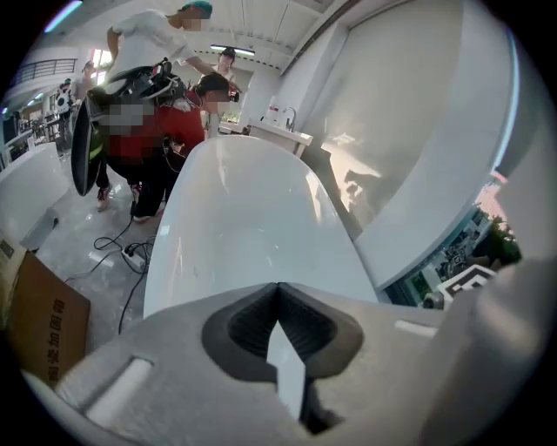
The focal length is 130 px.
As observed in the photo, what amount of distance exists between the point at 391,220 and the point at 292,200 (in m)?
0.528

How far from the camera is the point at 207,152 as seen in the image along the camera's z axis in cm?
56.0

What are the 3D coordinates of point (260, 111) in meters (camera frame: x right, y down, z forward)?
(-0.591, -3.802, 3.725)

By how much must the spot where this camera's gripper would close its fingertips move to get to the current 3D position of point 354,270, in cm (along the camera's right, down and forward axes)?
(27.9, 13.1, 32.4)

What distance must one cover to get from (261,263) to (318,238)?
37.1 cm

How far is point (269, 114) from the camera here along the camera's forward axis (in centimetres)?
212.4

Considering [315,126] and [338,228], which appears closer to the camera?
[338,228]

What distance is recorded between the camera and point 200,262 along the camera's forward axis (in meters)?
0.488

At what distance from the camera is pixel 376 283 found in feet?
1.379

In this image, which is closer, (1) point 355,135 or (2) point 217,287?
(2) point 217,287

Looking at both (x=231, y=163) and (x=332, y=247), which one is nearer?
(x=332, y=247)

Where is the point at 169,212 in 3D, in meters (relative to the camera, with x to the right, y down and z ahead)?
(-0.289, -0.024, 0.291)

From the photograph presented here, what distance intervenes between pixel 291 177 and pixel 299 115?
118.4 centimetres

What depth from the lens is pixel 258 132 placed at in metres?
0.865

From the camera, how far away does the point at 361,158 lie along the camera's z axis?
0.663 metres

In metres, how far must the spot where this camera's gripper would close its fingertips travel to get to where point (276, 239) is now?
0.745

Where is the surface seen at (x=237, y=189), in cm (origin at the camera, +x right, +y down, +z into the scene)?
(-23.7, -18.6, 73.6)

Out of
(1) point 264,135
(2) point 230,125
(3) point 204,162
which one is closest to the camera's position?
(3) point 204,162

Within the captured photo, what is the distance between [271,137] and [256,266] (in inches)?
36.36

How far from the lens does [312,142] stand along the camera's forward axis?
1.207 metres

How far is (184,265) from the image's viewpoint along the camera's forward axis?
34.2cm

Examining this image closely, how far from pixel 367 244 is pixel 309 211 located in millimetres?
342

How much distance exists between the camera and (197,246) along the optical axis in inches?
18.52

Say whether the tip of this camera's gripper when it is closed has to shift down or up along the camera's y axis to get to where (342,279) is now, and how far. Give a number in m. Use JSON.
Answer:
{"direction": "down", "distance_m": 0.172}

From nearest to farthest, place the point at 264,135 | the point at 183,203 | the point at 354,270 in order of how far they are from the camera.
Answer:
1. the point at 183,203
2. the point at 354,270
3. the point at 264,135

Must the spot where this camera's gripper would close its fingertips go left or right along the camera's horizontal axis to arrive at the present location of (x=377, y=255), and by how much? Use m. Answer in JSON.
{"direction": "right", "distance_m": 0.391}

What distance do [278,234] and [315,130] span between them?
1.155 m
